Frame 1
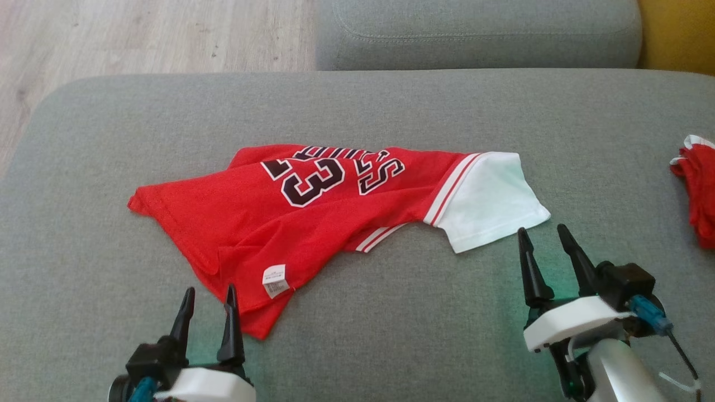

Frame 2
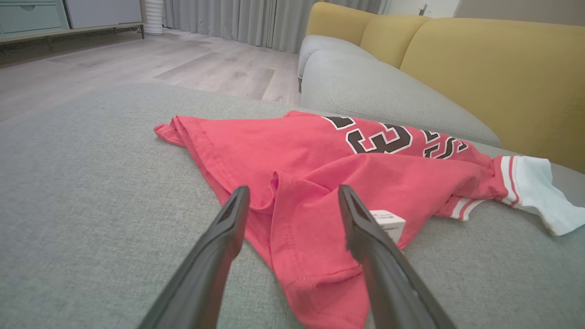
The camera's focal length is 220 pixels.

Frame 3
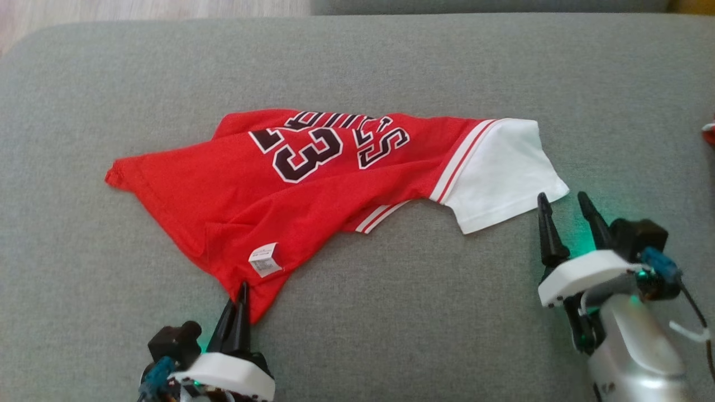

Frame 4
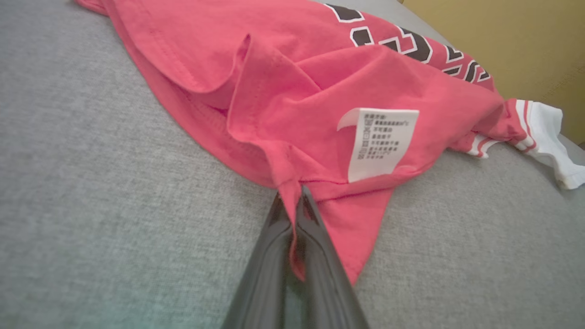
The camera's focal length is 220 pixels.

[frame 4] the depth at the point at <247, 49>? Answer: 11.0 cm.
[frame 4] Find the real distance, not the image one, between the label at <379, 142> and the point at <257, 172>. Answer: 5.6 cm.
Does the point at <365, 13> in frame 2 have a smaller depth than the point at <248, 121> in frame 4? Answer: No.
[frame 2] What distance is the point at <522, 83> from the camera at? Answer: 65.5 cm.
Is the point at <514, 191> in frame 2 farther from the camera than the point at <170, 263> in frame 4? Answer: Yes.
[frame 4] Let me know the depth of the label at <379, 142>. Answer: 9.8 cm.
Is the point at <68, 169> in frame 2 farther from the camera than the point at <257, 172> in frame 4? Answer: Yes.
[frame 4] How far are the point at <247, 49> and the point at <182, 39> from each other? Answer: 4.5 cm.
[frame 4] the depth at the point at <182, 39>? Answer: 12.4 cm.
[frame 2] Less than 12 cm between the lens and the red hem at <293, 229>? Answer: No.
